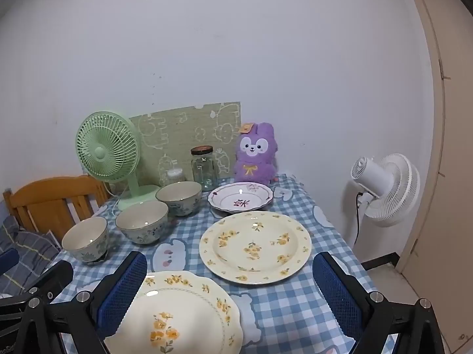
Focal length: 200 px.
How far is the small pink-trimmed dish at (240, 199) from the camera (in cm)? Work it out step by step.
True size ≈ 17.3 cm
Opposite edges: (208, 201), (273, 193)
Size in the image = √((273 - 208)² + (201 - 193)²) = 65 px
Distance = focal length · true size / size in the image = 200 · 17.3 / 65 = 53.2 cm
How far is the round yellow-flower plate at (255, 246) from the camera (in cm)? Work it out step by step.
True size ≈ 19.9 cm
Opposite edges: (199, 247), (311, 247)
Size in the image = 311 - 199 = 112 px
Distance = focal length · true size / size in the image = 200 · 19.9 / 112 = 35.5 cm
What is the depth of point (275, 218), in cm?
42.1
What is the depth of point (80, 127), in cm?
43.5
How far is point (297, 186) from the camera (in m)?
0.629
